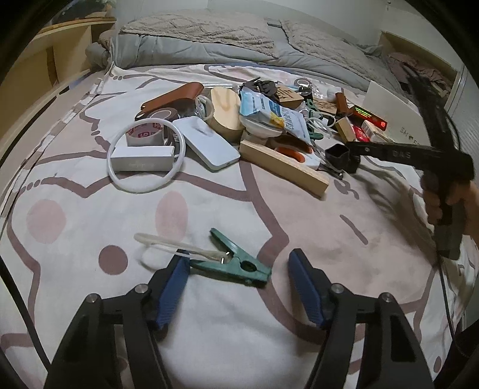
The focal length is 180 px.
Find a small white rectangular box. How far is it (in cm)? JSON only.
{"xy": [142, 157], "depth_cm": 14.9}
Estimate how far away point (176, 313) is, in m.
0.089
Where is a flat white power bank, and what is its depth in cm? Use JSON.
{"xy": [210, 142], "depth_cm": 18.0}
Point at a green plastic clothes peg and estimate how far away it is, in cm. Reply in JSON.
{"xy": [236, 260], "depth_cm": 11.2}
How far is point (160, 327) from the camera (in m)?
0.062
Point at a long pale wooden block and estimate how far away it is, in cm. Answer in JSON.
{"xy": [284, 167], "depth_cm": 16.8}
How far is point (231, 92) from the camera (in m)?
0.218
